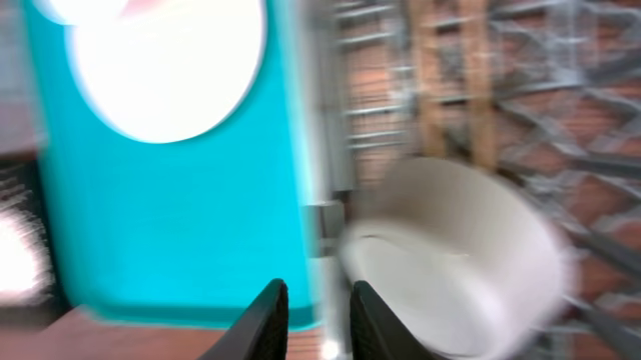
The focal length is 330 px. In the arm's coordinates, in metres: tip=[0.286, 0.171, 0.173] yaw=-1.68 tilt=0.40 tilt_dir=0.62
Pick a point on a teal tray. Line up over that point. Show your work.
Teal tray: pixel (181, 229)
Spot straight below the gripper: (358, 227)
Gap right in the image ≈ -0.190 m
Gap up in the image ≈ -0.045 m
Image right, in the arm's axes = (cos(yaw), sin(yaw)) = (cos(-1.68), sin(-1.68)) = (-0.109, -0.994)
Image up, in the arm's axes = (-sin(yaw), cos(yaw)) = (0.994, -0.109)
Move = gap right × image right + gap up × image up = -0.190 × (-0.109, -0.994) + (-0.045) × (0.994, -0.109) = (-0.024, 0.194) m
New position = tip + move = (0.286, 0.171) + (-0.024, 0.194) = (0.262, 0.365) m
Length of the move = √((-0.024)² + 0.194²) = 0.195 m
Already lined up (within 0.02 m)? 0.195 ≥ 0.02, so no
